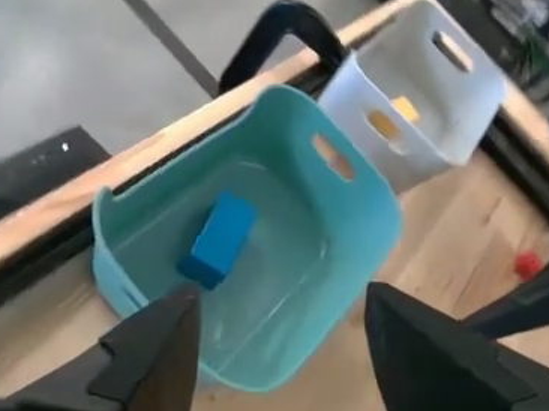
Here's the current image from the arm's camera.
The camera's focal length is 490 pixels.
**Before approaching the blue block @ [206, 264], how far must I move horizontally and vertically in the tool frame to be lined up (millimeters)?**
Move the gripper 38 millimeters left and 81 millimeters down.

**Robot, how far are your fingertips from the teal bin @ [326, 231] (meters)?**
Close to 0.301 meters.

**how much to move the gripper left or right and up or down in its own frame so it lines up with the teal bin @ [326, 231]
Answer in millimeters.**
To center the teal bin @ [326, 231] on the tool axis, the gripper moves 54 millimeters right and 90 millimeters down.

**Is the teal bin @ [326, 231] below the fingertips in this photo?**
No.

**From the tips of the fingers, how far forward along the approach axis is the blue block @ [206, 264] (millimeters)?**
It's 196 millimeters.

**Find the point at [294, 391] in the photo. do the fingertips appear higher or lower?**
The fingertips are higher in the photo.

